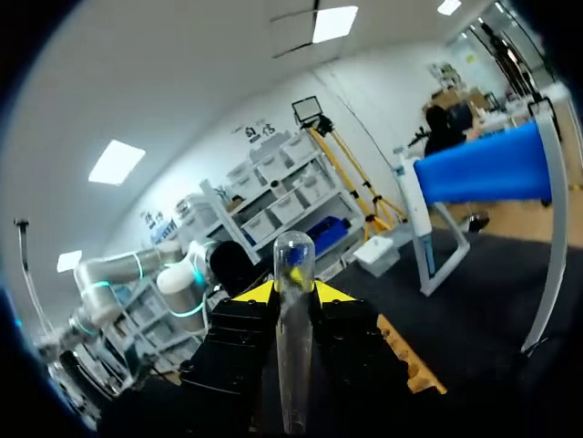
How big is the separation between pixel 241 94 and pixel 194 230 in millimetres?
1785

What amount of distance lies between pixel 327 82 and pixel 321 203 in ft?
6.190

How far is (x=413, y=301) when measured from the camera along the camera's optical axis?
329 millimetres

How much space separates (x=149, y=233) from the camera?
2.344 metres

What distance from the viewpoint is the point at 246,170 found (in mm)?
1938

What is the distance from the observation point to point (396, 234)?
62.0 cm

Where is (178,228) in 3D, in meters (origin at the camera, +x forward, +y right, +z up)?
(1.852, -1.288, -0.174)

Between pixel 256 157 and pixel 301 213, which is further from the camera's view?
pixel 256 157

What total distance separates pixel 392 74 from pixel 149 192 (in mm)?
4392

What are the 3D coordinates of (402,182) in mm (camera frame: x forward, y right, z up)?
(259, 163, 45)

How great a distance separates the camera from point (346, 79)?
7.657ft

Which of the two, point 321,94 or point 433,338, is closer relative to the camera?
point 433,338

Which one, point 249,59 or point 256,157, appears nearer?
point 249,59

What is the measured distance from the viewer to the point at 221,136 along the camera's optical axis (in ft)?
7.614

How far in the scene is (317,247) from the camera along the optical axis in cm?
180.2

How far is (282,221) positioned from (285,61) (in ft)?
6.580

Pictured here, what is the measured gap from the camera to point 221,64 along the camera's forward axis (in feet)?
4.600

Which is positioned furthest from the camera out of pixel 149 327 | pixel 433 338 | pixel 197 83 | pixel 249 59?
pixel 149 327

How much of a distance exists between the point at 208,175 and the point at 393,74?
3.412 m

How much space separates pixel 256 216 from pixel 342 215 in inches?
44.01

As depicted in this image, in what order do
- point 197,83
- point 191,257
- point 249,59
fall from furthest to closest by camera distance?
1. point 249,59
2. point 197,83
3. point 191,257

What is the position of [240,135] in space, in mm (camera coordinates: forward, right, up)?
(2328, -728, 1020)

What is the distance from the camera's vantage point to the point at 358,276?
1.952ft
